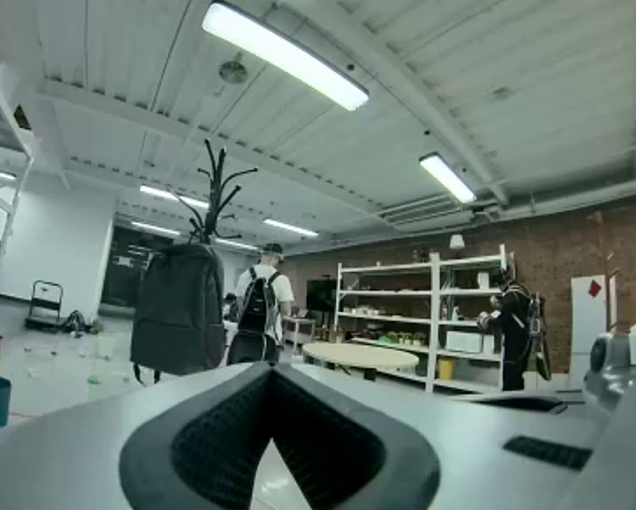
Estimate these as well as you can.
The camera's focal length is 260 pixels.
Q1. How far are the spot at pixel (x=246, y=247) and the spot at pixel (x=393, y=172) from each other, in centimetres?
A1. about 326.4 cm

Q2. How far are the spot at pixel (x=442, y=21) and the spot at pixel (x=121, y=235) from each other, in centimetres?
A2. about 564.2 cm

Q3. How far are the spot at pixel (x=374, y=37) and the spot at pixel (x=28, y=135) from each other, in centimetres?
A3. about 487.9 cm

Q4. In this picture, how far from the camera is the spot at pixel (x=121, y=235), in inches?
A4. about 167.8 in

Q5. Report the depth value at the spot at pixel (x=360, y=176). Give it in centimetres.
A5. about 348.5 cm

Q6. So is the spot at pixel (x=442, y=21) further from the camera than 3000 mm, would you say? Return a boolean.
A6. false

